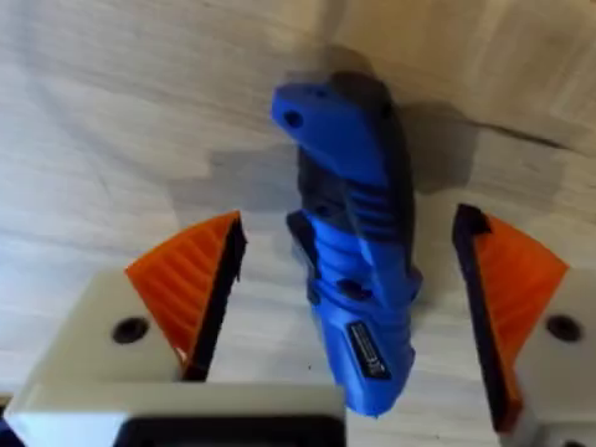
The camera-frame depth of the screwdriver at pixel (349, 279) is 21 centimeters.
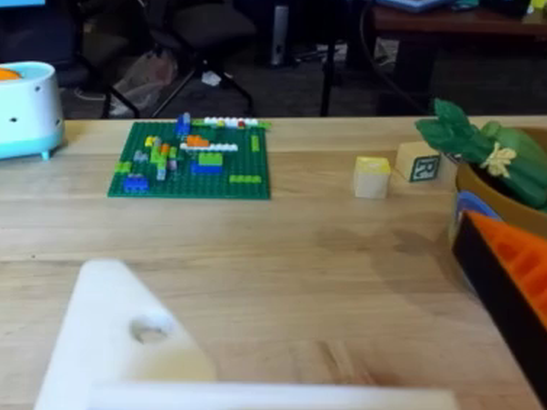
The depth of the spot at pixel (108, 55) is 209 centimeters.
